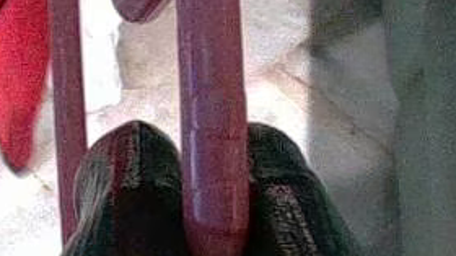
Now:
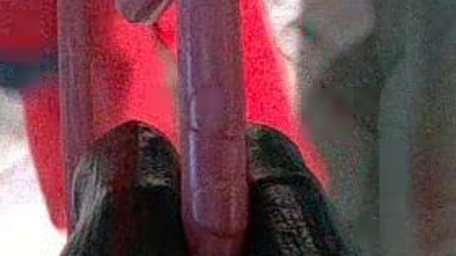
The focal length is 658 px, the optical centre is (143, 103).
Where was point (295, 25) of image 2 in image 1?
[304, 46]
